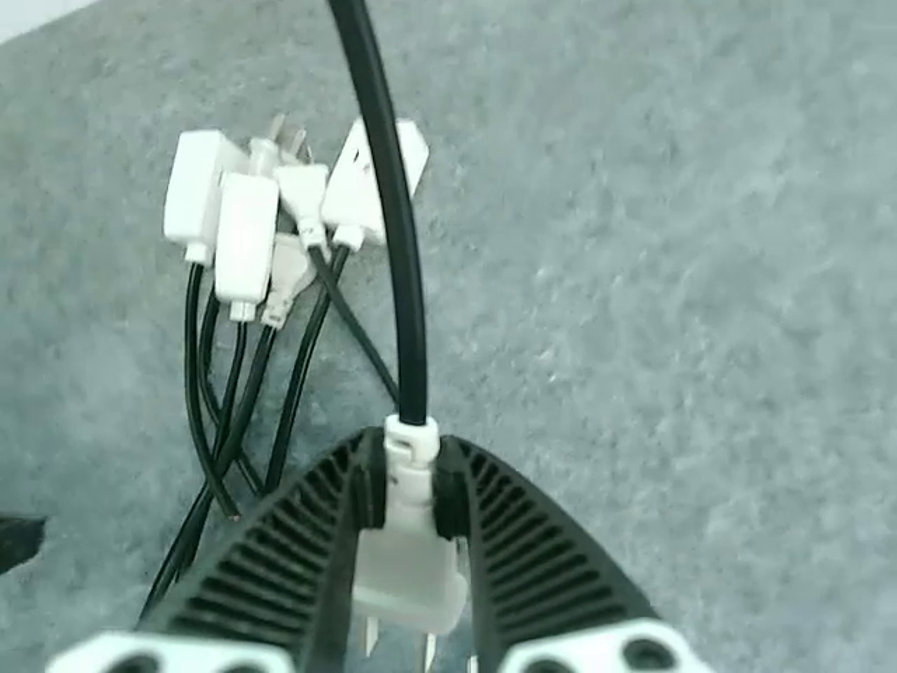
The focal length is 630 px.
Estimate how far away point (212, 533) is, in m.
0.23
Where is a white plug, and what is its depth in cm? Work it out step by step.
Location: (206, 154)
Edge pixels: (179, 243), (219, 132)
Size in the image = sqrt((219 - 179)^2 + (243 - 132)^2) = 118 px
Actual size ≈ 4.9 cm
Depth = focal length * actual size / size in the image = 630 * 4.9 / 118 = 26.2 cm
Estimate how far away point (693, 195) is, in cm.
22.5
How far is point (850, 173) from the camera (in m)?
0.21
